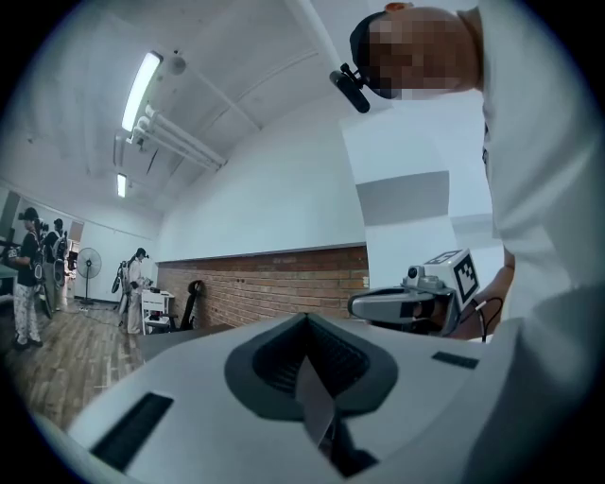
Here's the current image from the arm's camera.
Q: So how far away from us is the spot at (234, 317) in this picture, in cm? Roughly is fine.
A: 121
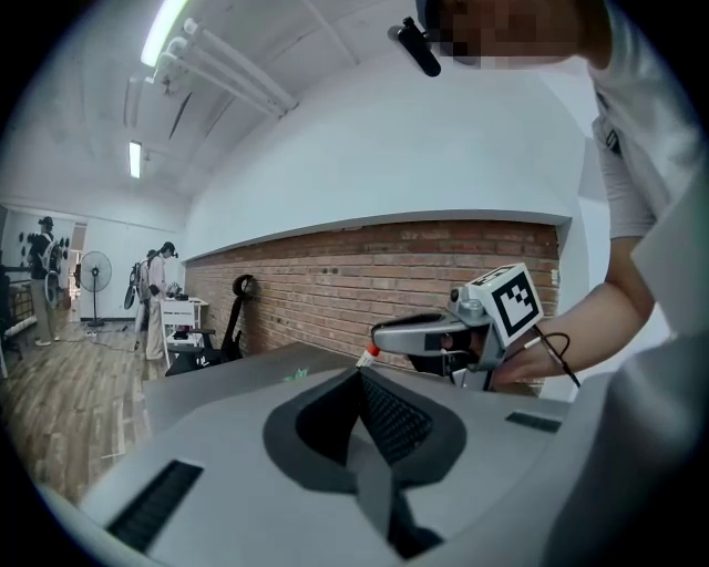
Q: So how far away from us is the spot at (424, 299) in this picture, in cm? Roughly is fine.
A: 71
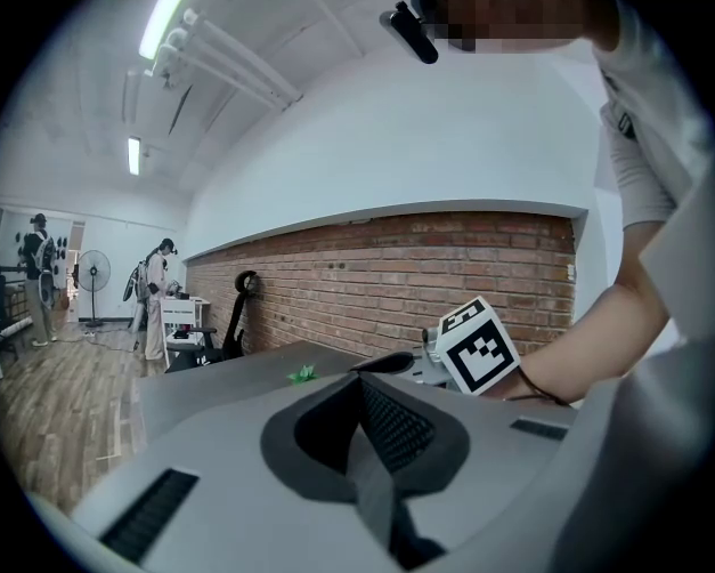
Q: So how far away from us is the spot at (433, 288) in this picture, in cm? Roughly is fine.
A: 69
